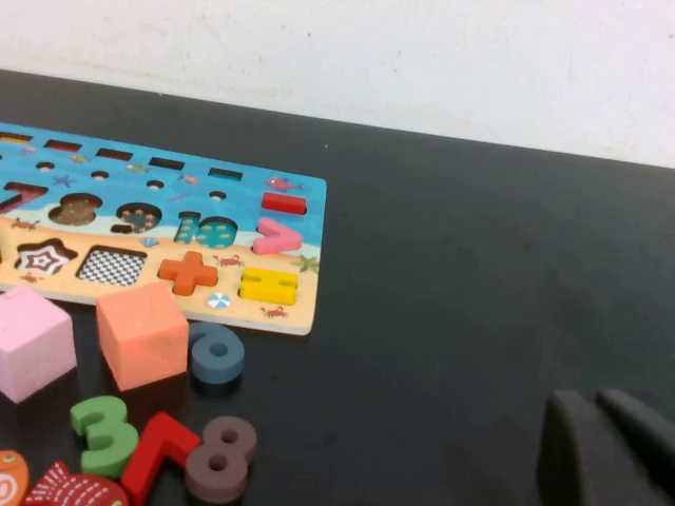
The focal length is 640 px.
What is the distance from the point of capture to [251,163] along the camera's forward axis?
0.42 metres

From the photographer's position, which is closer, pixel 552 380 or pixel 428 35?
pixel 552 380

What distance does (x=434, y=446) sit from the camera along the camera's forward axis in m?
0.26

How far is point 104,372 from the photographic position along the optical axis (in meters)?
0.26

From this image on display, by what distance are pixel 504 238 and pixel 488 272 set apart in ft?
0.14

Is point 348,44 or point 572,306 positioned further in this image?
point 348,44

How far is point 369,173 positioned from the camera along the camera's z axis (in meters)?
0.43

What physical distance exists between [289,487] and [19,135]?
0.946 ft

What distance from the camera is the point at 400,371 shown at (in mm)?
290

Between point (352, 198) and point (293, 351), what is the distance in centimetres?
14.6

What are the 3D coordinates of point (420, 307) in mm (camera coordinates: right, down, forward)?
(47, 24, 330)

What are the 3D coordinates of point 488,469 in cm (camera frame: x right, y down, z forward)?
(6.3, 8.3, 25.5)

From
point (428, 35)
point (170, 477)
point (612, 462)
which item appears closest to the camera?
point (612, 462)

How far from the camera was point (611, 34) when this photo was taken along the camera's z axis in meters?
0.49

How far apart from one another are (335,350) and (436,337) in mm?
53

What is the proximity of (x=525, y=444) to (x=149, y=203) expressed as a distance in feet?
0.76

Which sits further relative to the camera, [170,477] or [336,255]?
[336,255]

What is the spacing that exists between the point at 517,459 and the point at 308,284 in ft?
0.41

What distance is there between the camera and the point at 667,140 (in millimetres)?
545

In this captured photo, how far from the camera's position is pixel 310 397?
0.879 ft

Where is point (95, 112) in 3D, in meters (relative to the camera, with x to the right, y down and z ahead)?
(-0.159, -0.101, 0.437)

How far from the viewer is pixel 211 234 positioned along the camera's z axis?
0.34 metres

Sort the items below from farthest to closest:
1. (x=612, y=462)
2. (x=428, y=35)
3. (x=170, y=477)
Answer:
(x=428, y=35) → (x=170, y=477) → (x=612, y=462)
